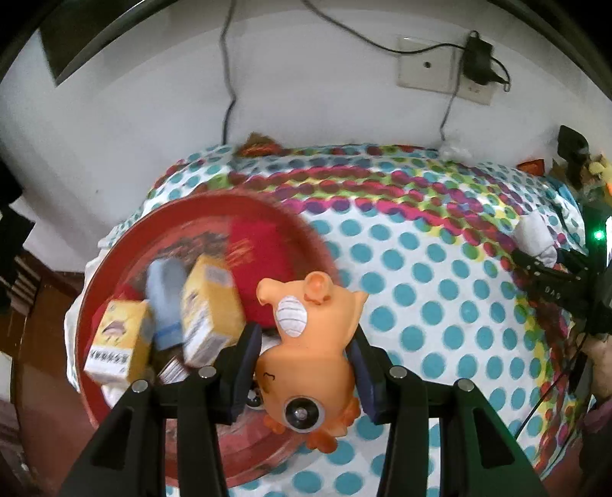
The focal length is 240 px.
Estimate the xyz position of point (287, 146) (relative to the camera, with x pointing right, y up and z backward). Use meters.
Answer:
(-0.026, 0.199, -0.367)

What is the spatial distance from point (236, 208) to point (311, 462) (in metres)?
0.28

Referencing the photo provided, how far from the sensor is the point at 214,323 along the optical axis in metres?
0.15

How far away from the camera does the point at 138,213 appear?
1.560 feet

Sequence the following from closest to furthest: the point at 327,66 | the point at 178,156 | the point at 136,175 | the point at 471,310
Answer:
the point at 471,310
the point at 327,66
the point at 178,156
the point at 136,175

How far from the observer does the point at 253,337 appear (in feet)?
0.33

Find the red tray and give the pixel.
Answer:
(96, 275)

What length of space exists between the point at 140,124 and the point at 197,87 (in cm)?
14.8

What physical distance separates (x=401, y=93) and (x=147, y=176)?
52.3 centimetres

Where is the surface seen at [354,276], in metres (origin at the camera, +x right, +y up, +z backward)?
(0.052, -0.013, -0.227)

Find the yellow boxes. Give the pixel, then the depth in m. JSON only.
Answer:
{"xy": [210, 310], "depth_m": 0.153}

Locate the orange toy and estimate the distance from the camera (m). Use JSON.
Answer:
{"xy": [306, 351], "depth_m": 0.096}

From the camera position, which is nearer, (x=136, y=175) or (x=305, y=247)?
(x=305, y=247)

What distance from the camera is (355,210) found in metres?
0.27

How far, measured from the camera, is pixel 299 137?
0.35 metres

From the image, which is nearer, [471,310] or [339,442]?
[339,442]

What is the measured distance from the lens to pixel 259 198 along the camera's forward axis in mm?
248

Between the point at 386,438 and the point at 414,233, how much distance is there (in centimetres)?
21.3

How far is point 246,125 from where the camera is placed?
1.094 ft

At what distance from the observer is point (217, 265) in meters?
0.20
